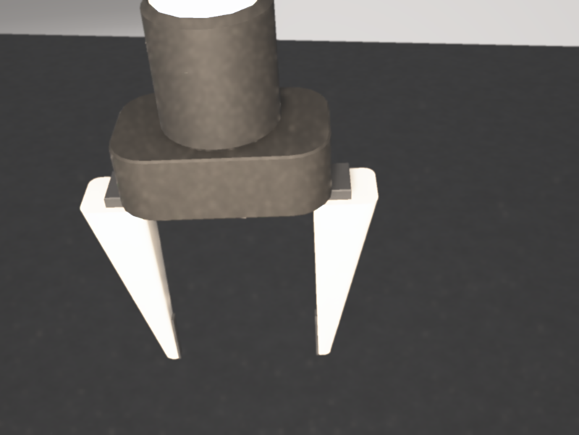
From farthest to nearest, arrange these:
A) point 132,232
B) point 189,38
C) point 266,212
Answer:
point 132,232
point 266,212
point 189,38

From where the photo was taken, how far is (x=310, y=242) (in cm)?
254.7

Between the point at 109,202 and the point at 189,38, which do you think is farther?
the point at 109,202

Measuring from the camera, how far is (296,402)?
1.896 metres

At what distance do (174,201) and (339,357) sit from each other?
1.753 m

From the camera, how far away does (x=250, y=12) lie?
0.296 meters

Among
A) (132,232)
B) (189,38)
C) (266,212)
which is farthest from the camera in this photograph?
(132,232)

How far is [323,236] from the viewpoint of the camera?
1.217ft

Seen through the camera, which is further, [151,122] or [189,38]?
[151,122]

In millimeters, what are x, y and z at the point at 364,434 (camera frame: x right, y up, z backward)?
(174, -502, -1800)

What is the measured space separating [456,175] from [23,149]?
175.6cm

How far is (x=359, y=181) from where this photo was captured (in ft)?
1.214

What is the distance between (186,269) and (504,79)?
2214 mm

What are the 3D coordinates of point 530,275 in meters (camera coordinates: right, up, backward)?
(0.735, -0.177, -2.366)

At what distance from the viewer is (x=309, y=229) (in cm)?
262.1

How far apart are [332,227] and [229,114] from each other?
8.3 centimetres

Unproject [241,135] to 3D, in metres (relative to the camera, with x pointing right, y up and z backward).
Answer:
(-0.020, 0.034, -0.321)

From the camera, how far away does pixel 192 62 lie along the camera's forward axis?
0.299 m

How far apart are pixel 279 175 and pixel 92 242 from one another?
7.627ft

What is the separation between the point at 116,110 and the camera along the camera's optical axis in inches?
140.90

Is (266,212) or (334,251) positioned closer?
(266,212)

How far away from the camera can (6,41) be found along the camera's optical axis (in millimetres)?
4540

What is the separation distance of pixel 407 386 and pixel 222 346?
49.9 cm
